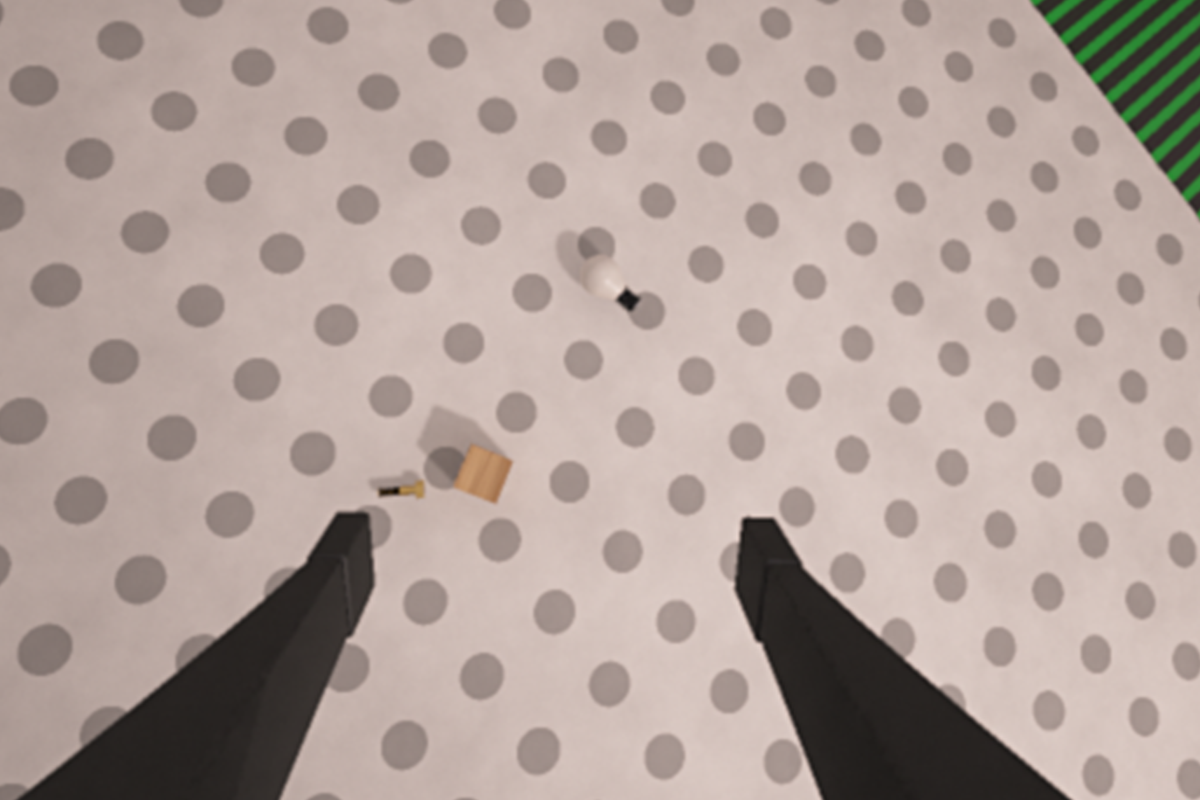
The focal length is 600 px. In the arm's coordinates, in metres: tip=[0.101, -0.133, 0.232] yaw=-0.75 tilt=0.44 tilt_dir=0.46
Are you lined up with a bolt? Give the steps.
Bolt: at (410, 490)
Going straight down, the gripper lands at: (493, 470)
Error right in the picture ≈ -0.047 m
Error up in the picture ≈ -0.012 m
Picture right, in the arm's axes = (cos(yaw), sin(yaw)) = (cos(-0.75), sin(-0.75)) = (0.732, -0.682)
Picture up, in the arm's axes = (-sin(yaw), cos(yaw)) = (0.682, 0.732)
Move = error right × picture right + error up × picture up = -0.047 × (0.732, -0.682) + (-0.012) × (0.682, 0.732) = (-0.043, 0.023) m
Target = tip + move = (0.101, -0.133) + (-0.043, 0.023) = (0.058, -0.110) m
Distance to move = √((-0.043)² + 0.023²) = 0.049 m
Lined up (within 0.02 m)? 0.049 ≥ 0.02, so no
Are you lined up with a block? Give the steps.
Block: at (483, 473)
Going straight down, the gripper lands at: (493, 470)
Error right in the picture ≈ -0.006 m
Error up in the picture ≈ -0.001 m
Picture right, in the arm's axes = (cos(yaw), sin(yaw)) = (cos(-0.75), sin(-0.75)) = (0.732, -0.682)
Picture up, in the arm's axes = (-sin(yaw), cos(yaw)) = (0.682, 0.732)
Move = error right × picture right + error up × picture up = -0.006 × (0.732, -0.682) + (-0.001) × (0.682, 0.732) = (-0.005, 0.003) m
Target = tip + move = (0.101, -0.133) + (-0.005, 0.003) = (0.096, -0.130) m
Distance to move = √((-0.005)² + 0.003²) = 0.006 m
Lined up (within 0.02 m)? 0.006 < 0.02, so yes
